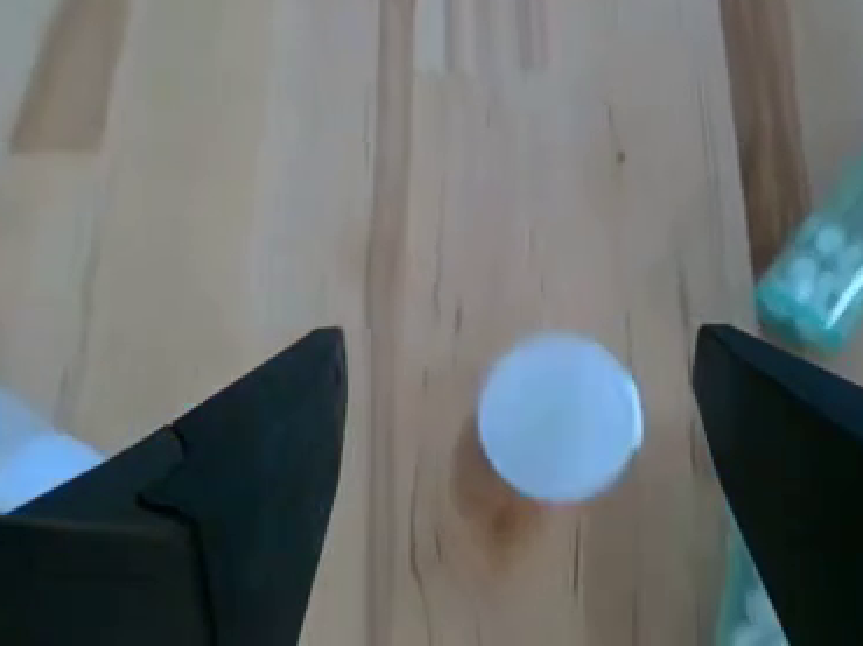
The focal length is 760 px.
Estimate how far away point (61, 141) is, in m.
0.226
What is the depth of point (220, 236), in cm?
20.9
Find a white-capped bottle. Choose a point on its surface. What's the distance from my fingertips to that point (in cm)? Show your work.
Where the fingertips would meet: pixel (532, 356), depth ~ 10.9 cm
White-capped bottle: pixel (560, 418), depth ~ 12.5 cm
Ahead = object depth - fingertip depth = 12.5 - 10.9 = 1.6 cm
Right of the fingertips ~ 0.6 cm
Down from the fingertips ~ 1.3 cm
Distance = sqrt(ahead**2 + right**2 + down**2) = sqrt(1.6**2 + 0.6**2 + 1.3**2) = 2.1 cm
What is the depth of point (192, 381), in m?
0.196
